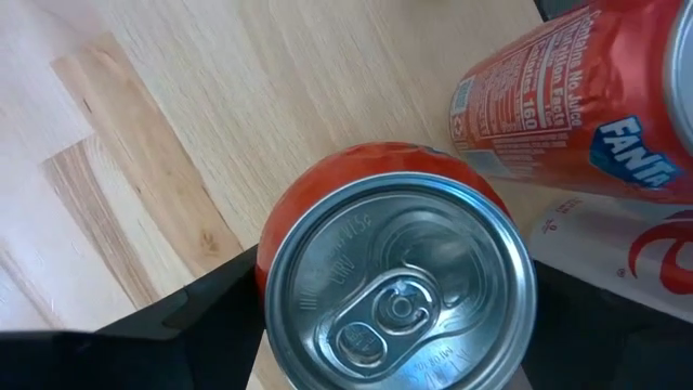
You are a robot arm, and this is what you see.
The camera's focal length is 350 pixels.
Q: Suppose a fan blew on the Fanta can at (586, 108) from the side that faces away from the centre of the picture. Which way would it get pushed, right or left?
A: left
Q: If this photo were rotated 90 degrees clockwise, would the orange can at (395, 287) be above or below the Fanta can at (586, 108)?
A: above
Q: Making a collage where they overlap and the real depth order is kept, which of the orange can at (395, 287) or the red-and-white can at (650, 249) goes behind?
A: the red-and-white can
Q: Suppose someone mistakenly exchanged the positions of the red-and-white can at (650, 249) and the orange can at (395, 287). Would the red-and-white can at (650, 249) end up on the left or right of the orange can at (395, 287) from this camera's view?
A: left
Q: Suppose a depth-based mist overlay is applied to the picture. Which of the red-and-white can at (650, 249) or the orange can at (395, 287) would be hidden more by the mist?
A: the red-and-white can
